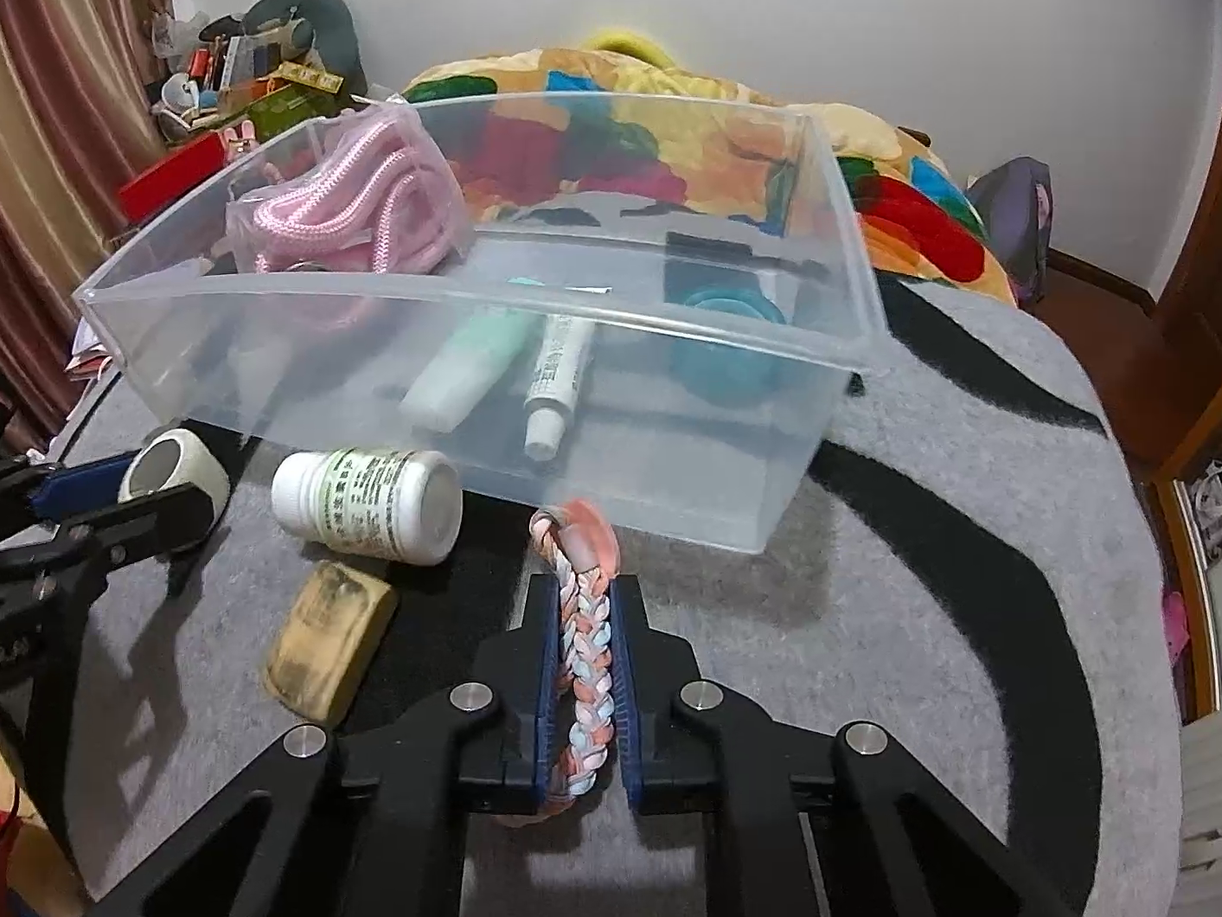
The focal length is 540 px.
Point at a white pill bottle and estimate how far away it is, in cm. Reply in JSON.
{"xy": [366, 504], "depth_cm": 12.0}
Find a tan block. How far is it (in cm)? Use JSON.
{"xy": [330, 640], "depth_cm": 11.5}
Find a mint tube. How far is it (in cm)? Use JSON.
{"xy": [464, 368], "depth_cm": 10.7}
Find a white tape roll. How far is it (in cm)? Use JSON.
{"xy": [176, 477], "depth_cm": 13.5}
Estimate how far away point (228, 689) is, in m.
0.117
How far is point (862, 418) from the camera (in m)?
0.158
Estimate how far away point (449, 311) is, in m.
0.095
